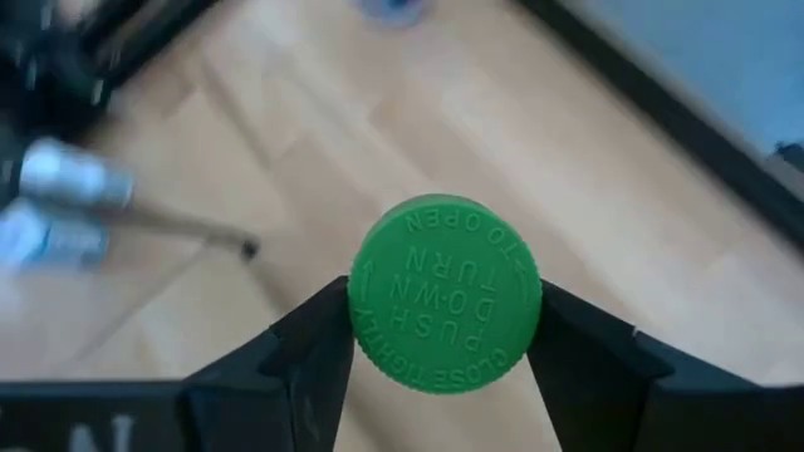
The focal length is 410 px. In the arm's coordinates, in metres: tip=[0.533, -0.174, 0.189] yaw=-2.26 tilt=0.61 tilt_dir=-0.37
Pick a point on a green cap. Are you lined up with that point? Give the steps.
Green cap: pixel (445, 283)
Going straight down, the gripper lands at: (442, 294)
Gap right in the image ≈ 0.003 m
Gap up in the image ≈ 0.001 m
Image right, in the arm's axes = (cos(yaw), sin(yaw)) = (cos(-2.26), sin(-2.26)) = (-0.636, -0.772)
Image up, in the arm's axes = (-sin(yaw), cos(yaw)) = (0.772, -0.636)
Move = gap right × image right + gap up × image up = 0.003 × (-0.636, -0.772) + 0.001 × (0.772, -0.636) = (-0.001, -0.003) m
Target = tip + move = (0.533, -0.174) + (-0.001, -0.003) = (0.532, -0.177) m
Distance to move = √((-0.001)² + (-0.003)²) = 0.003 m
Lined up (within 0.02 m)? 0.003 < 0.02, so yes
